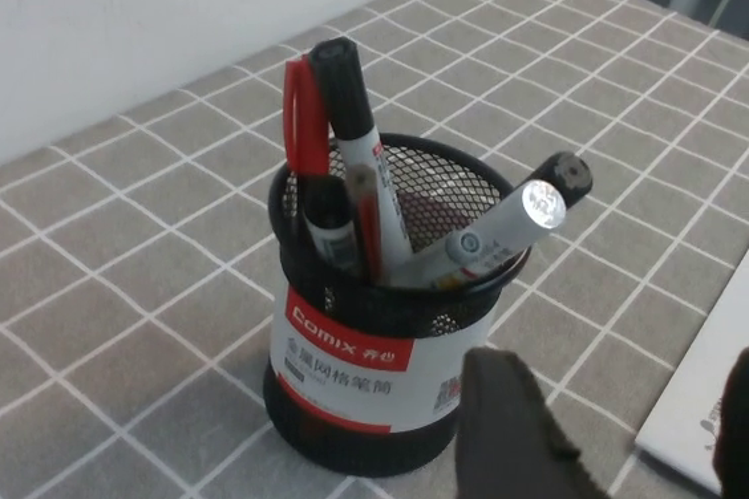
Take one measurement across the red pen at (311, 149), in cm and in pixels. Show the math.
Real size: about 1.5 cm
Endpoints: (286, 149), (328, 149)
Size in the image = 328 - 286 = 42 px
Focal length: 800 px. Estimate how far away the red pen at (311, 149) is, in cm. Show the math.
Depth = focal length * real size / size in the image = 800 * 1.5 / 42 = 28.6 cm
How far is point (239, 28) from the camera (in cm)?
52.4
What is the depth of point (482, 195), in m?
0.290
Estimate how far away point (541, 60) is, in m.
0.577
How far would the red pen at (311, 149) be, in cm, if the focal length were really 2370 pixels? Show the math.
Depth = focal length * real size / size in the image = 2370 * 1.5 / 42 = 84.6 cm
